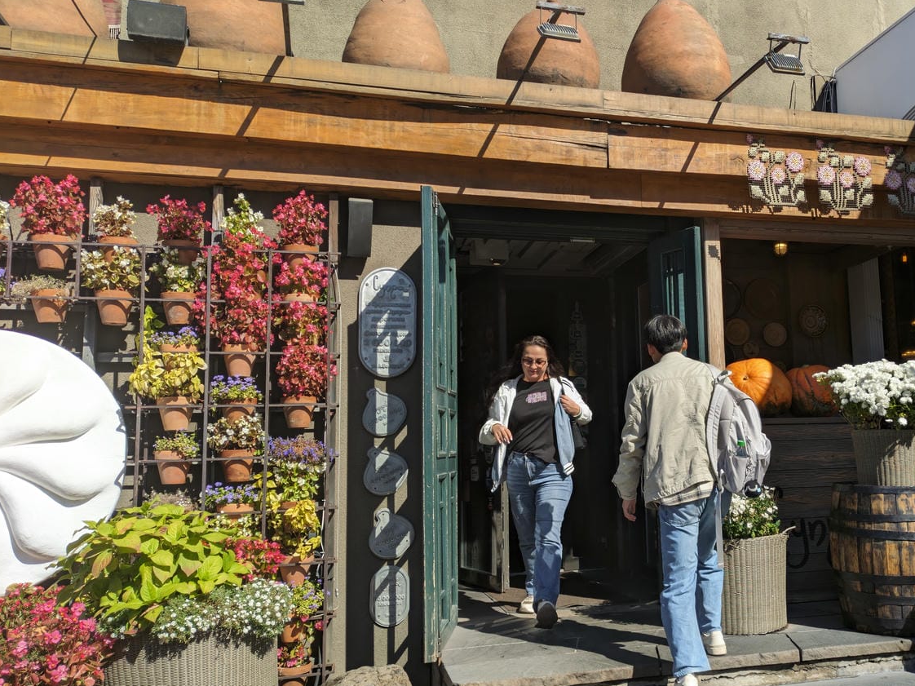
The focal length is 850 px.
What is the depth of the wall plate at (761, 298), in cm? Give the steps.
Endpoints: (762, 278), (762, 318)
True size ≈ 32.3 cm
Size in the image = 318 − 278 = 40 px
Depth = focal length × true size / size in the image = 850 × 32.3 / 40 = 686.4 cm
